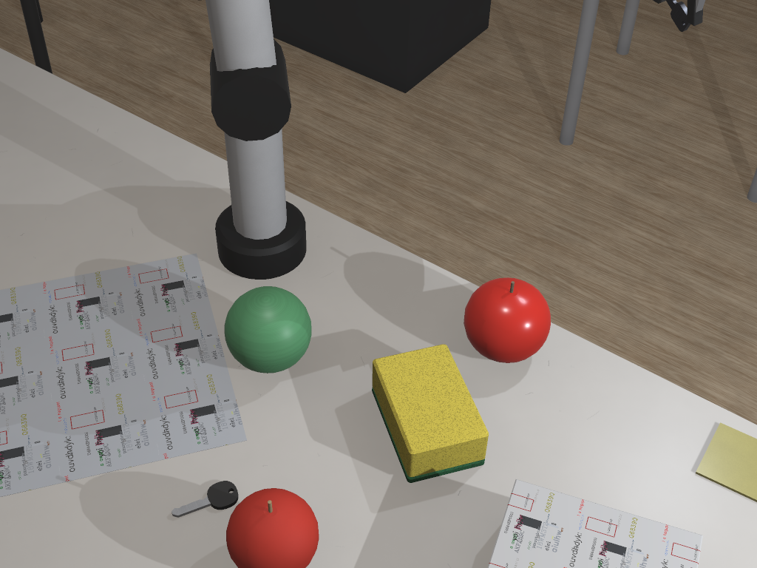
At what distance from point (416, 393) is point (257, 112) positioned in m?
0.237

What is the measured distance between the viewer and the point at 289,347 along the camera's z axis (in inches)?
30.78

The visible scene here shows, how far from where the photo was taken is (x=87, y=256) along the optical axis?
910 mm

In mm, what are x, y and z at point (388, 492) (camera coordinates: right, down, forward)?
(7, 147, 743)

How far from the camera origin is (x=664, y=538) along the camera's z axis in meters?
0.671

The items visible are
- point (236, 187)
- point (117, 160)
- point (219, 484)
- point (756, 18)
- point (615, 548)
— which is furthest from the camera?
point (756, 18)

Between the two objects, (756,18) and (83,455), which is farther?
(756,18)

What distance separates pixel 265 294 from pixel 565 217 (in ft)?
4.125

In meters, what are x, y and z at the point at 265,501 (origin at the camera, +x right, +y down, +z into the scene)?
(-0.072, 0.139, 0.671)

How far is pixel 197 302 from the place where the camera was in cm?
87.3

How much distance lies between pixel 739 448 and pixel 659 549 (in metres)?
0.147

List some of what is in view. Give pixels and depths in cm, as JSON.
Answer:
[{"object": "key", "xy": [213, 499], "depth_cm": 73.1}]

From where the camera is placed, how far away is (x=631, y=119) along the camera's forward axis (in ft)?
7.181

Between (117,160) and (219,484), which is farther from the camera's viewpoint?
(117,160)

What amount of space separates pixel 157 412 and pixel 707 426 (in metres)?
0.414

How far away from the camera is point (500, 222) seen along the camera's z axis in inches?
76.63

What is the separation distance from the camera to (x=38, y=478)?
74.5 cm

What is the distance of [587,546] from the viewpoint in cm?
66.6
